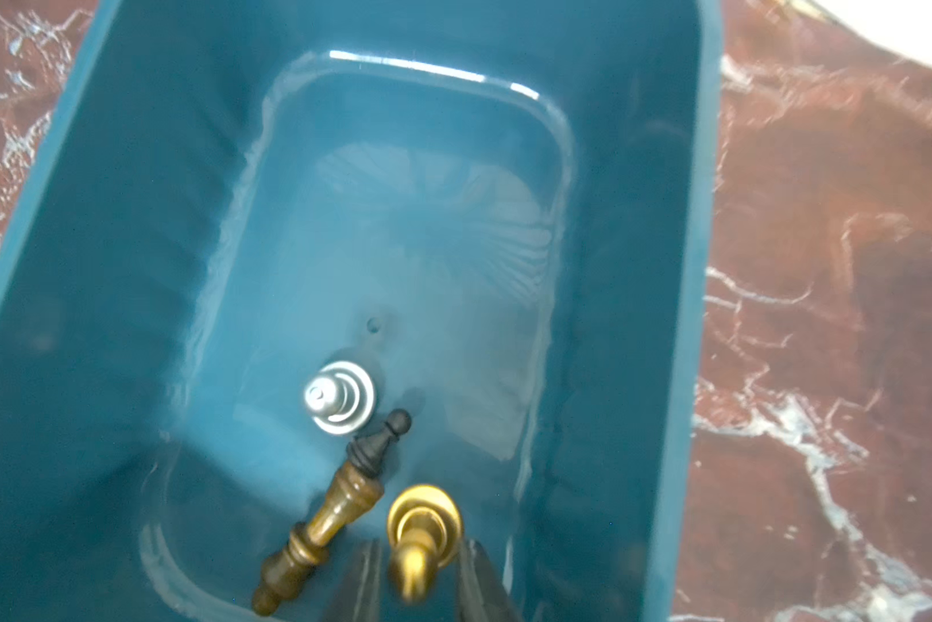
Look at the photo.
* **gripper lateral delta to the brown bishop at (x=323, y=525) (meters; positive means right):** -0.03
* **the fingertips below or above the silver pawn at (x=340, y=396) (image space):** below
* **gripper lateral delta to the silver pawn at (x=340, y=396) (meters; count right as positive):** -0.03
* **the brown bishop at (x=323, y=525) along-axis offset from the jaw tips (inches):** 1
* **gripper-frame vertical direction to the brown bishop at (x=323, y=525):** down
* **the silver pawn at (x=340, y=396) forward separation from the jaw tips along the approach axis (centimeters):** 5
